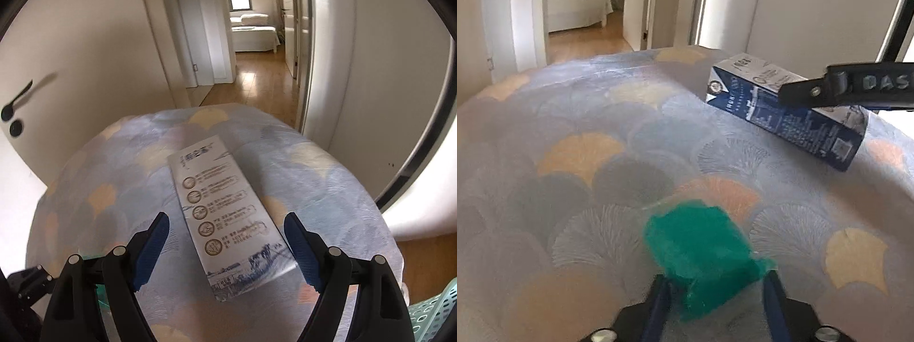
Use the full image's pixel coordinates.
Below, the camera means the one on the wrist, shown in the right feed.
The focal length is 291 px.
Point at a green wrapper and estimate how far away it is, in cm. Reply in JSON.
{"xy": [701, 258], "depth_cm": 11.6}
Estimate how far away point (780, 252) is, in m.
0.151
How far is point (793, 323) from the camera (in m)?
0.085
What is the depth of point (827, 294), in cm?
13.9
